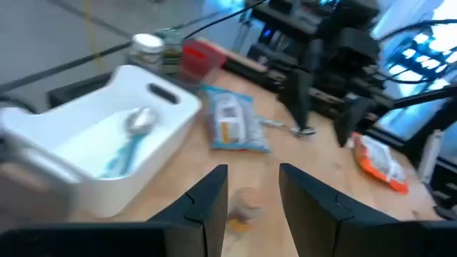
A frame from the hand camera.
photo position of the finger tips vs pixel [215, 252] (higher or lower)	higher
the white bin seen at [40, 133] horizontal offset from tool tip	left: 9 inches
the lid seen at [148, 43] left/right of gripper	left
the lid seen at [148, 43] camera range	15 inches
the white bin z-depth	10 inches
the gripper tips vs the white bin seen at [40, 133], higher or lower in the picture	lower
